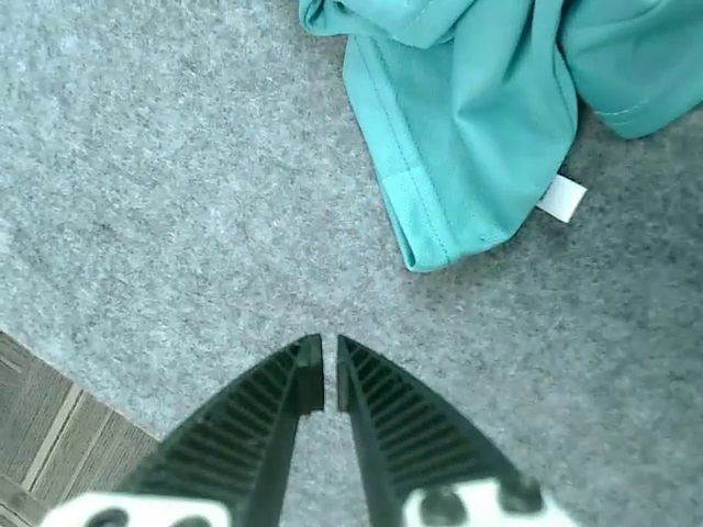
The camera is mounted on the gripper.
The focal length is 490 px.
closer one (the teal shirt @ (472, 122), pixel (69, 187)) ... the teal shirt @ (472, 122)
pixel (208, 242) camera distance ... 22.1 cm
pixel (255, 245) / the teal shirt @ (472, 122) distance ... 10.3 cm
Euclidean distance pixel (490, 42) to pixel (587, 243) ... 8.4 cm
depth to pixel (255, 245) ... 21.7 cm
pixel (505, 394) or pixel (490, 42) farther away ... pixel (505, 394)
